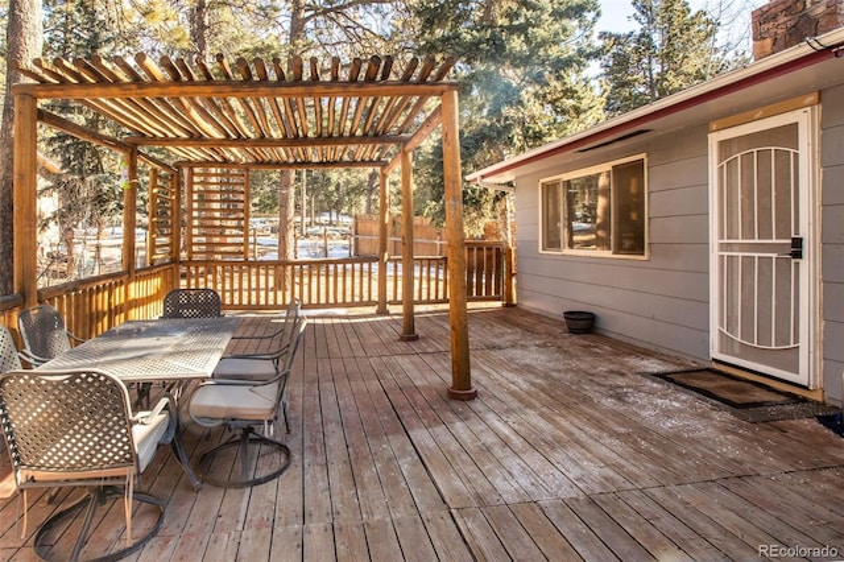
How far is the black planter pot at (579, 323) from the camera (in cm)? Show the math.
Edges: (564, 321), (596, 321)
Real size ≈ 37.4 cm
Size in pixels = 596 - 564 = 32 px
Focal length ≈ 540 px
Distance from the camera = focal length * real size / size in pixels = 540 * 37.4 / 32 = 631.1 cm
